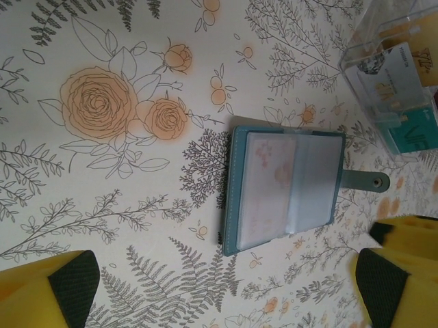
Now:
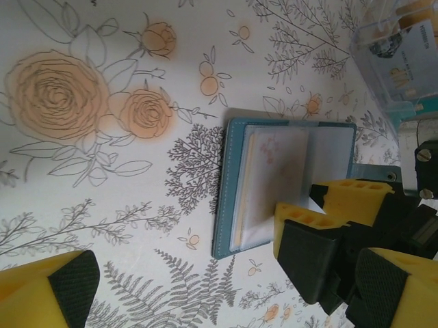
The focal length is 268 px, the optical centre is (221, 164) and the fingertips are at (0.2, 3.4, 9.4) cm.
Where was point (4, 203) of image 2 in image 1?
[52, 189]
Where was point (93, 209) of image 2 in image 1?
[120, 198]
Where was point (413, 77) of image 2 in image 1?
[396, 91]
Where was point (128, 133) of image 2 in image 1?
[151, 135]
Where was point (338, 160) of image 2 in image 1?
[328, 166]
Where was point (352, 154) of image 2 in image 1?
[342, 160]
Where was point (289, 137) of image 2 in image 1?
[281, 144]
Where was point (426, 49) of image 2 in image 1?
[405, 67]
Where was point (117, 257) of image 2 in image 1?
[138, 242]
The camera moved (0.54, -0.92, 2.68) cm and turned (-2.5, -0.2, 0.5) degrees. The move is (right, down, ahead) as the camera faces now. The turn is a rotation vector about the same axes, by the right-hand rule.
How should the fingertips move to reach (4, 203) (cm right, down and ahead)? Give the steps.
Same point in image 1: (52, 189)
Lens distortion: small
Corrected for the turn = (52, 189) rotated by (2.5, 0.2, -0.5) degrees = (54, 179)
Parallax in x = 54 − 4 = 50 px
Pixels from centre = 54 − 221 = -167 px
Depth = (focal length × move right − pixels from centre × move ahead) ÷ parallax = (268 × 0.54 − (-167) × 2.68) ÷ 50 = (144.72 − (-447.56)) ÷ 50 = 592.28 ÷ 50 = 11.8 cm
Right of the camera ≈ -9.7 cm
Down from the camera ≈ 1.8 cm
Offset = (right, down, depth) − fingertips = (-9.7, 1.8, 11.8) − (0.2, 3.4, 9.4) = (-9.9, -1.6, 2.4) cm
Between the fingers? no
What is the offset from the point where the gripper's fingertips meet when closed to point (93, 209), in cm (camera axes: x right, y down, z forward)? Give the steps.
Same point in image 1: (120, 198)
Lens distortion: small
Corrected for the turn = (120, 198) rotated by (2.5, 0.2, -0.5) degrees = (122, 187)
Parallax in x = 122 − 93 = 29 px
Pixels from centre = 122 − 221 = -99 px
Depth = (focal length × move right − pixels from centre × move ahead) ÷ parallax = (268 × 0.54 − (-99) × 2.68) ÷ 29 = (144.72 − (-265.32)) ÷ 29 = 410.04 ÷ 29 = 14.1 cm
Right of the camera = (x − centre x) × depth ÷ focal length = (93 − 221) × 14.1 ÷ 268 = -6.7 cm
Down from the camera = (y − centre y) × depth ÷ focal length = (209 − 164) × 14.1 ÷ 268 = 2.4 cm
Offset = (right, down, depth) − fingertips = (-6.7, 2.4, 14.1) − (0.2, 3.4, 9.4) = (-6.9, -1.0, 4.7) cm
Between the fingers? no
